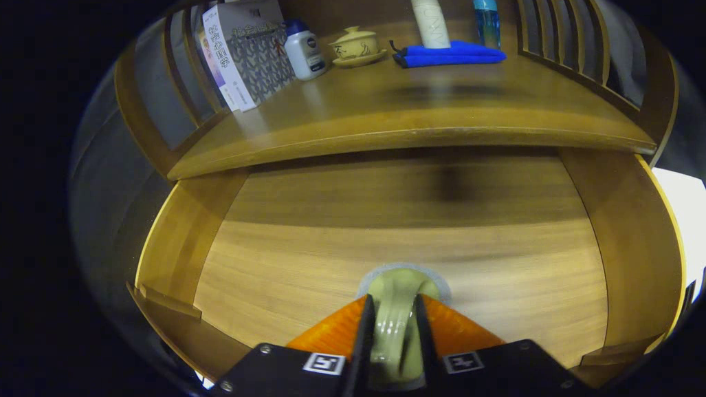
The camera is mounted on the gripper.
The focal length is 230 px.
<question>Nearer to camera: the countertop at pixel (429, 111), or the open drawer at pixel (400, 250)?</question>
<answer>the countertop</answer>
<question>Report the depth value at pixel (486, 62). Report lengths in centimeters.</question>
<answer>~19.4 centimeters</answer>
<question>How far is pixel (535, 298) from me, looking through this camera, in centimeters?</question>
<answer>~11.9 centimeters</answer>
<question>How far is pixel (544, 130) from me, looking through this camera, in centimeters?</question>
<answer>~9.1 centimeters</answer>
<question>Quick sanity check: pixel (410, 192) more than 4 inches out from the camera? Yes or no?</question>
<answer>yes</answer>
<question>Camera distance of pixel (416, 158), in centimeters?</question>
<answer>~27.0 centimeters</answer>
